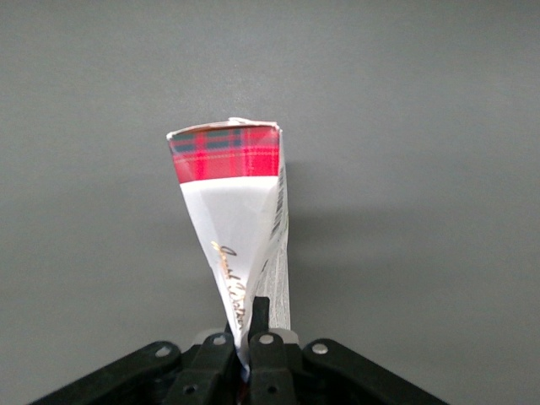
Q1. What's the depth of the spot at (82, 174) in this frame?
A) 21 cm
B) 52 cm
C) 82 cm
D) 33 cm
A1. D) 33 cm

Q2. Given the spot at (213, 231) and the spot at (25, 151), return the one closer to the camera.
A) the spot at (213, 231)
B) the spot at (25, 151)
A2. A) the spot at (213, 231)

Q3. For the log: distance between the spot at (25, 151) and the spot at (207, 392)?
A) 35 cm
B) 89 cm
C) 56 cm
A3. A) 35 cm

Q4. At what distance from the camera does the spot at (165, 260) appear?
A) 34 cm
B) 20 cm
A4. A) 34 cm

